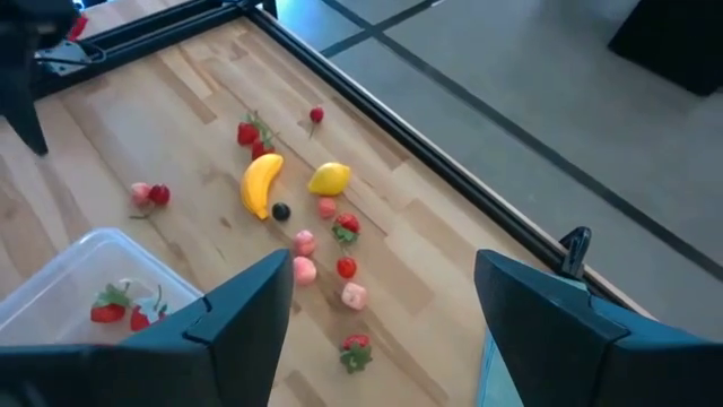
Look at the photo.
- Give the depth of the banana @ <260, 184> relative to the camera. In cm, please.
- 48.2 centimeters
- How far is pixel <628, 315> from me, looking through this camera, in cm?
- 6.7 centimeters
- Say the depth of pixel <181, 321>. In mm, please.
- 64 millimeters
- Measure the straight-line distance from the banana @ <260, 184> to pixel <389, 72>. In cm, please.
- 167.2 centimeters
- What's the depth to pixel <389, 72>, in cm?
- 198.6 centimeters
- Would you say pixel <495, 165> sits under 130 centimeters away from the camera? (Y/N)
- N
